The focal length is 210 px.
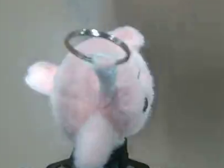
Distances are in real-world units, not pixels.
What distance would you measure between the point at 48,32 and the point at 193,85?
11.30 inches

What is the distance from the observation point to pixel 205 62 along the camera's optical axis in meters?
0.399

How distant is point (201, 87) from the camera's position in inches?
15.86

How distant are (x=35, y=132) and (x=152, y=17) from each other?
0.988ft

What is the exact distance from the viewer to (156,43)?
393 mm

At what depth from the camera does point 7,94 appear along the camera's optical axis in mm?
389

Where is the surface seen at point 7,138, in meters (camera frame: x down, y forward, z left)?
(0.100, 0.396, 0.191)

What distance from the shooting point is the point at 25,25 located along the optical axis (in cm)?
38.0

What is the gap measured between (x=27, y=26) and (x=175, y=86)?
0.293 meters

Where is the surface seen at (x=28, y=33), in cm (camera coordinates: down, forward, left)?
(-9.1, 38.1, 14.9)

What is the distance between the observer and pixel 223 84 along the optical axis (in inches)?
15.89

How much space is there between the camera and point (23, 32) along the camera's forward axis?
14.99 inches

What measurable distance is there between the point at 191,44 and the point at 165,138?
187mm

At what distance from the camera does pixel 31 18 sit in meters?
0.379
